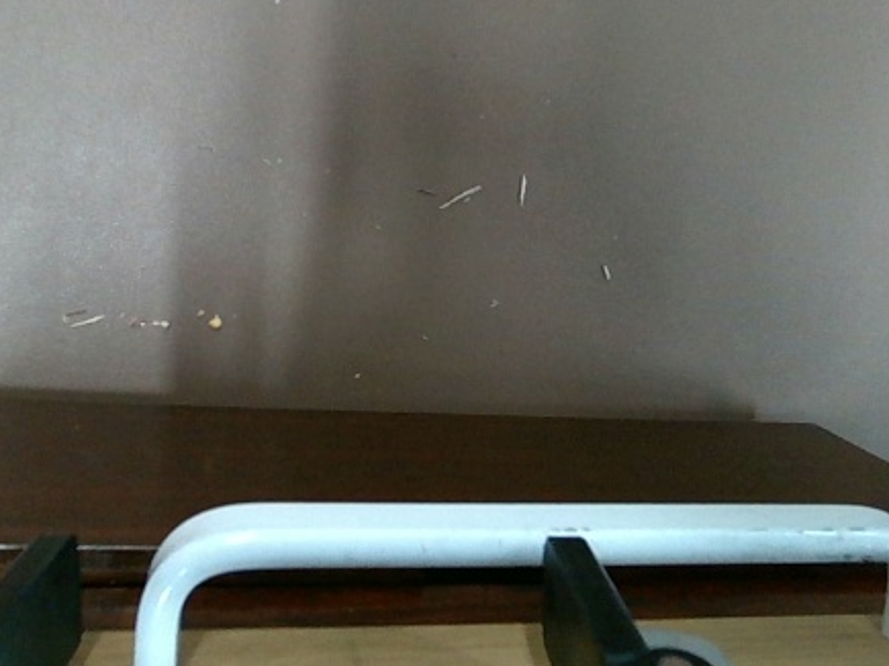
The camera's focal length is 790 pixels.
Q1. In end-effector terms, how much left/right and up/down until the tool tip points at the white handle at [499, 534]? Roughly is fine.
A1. right: 36 mm / up: 13 mm

